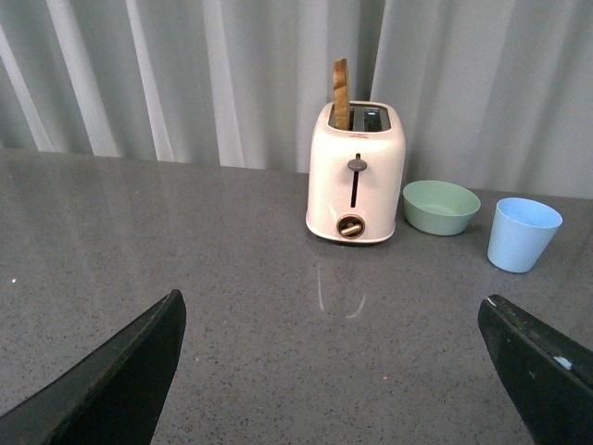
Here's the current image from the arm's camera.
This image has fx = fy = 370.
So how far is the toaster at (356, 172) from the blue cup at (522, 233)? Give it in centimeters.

22.4 centimetres

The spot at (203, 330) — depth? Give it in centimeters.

40.8 centimetres

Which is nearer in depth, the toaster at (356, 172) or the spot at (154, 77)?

the toaster at (356, 172)

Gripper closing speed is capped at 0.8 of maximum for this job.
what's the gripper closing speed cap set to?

It's capped at 0.8 of maximum.

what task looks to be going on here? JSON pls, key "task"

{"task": "toasting bread or taking it out of the toaster"}

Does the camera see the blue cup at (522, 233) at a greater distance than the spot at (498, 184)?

no

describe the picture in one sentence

A cream toaster with a slice of bread sticking out stands on a dark speckled surface beside a green bowl and a blue cup, with a pale curtain behind and two dark gripper fingers in front.

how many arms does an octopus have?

An octopus has eight arms.

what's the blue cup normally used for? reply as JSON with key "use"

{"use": "holding drinks"}

